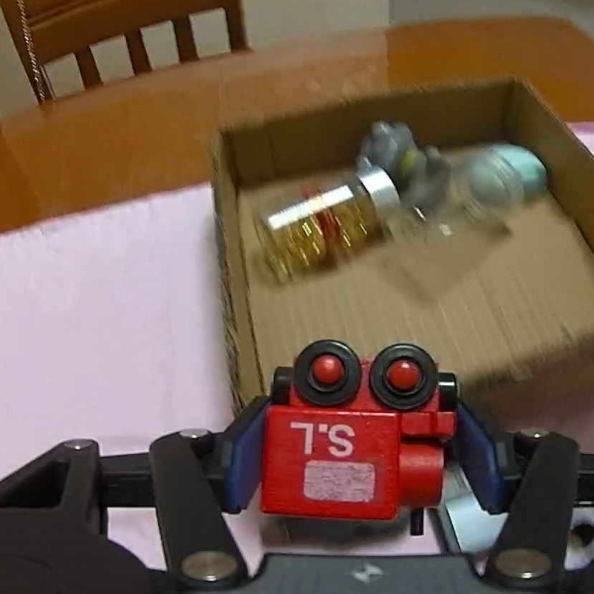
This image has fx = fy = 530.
(1) Suppose the image is cut down the middle and the two halves trade places. Would the part of the cardboard box seen at (541, 319) then sit in the left-hand half?
Solution: yes
(2) If the camera rolled a half turn around its lens axis, which side of the image would the cardboard box seen at (541, 319) be on, left or right?
Solution: left
